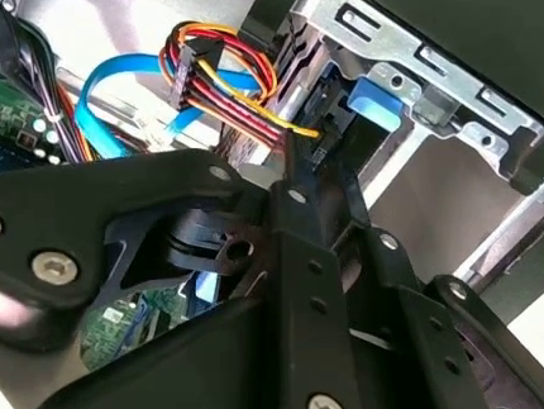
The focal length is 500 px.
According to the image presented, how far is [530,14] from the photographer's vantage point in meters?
0.124

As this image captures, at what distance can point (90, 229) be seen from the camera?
3.20 inches

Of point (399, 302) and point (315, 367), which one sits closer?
point (315, 367)

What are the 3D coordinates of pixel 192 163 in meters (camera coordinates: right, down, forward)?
(-0.018, -0.009, 0.112)

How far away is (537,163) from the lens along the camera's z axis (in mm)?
150

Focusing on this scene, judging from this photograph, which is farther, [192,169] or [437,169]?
[437,169]

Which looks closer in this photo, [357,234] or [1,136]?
[357,234]

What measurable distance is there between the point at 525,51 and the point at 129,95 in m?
0.239

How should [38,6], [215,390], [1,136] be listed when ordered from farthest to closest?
1. [1,136]
2. [38,6]
3. [215,390]

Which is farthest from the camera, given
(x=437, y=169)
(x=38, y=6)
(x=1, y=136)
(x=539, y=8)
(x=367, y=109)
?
(x=1, y=136)

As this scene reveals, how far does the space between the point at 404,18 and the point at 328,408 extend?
0.320 feet

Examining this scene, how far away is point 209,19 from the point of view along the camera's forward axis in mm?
291

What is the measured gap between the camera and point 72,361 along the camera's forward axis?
2.83 inches

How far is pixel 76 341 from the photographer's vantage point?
0.074 meters

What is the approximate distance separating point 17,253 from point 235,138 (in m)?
0.176

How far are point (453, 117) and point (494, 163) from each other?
0.021m

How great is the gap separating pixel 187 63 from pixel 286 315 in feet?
0.320

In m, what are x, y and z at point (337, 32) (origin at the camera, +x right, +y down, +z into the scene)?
(0.017, -0.045, 0.132)

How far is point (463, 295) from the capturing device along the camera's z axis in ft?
0.393

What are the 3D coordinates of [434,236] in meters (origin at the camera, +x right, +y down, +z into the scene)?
(0.076, 0.015, 0.234)

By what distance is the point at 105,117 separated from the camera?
1.019 feet

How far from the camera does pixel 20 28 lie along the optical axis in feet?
0.705

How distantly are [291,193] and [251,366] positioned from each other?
0.174 ft
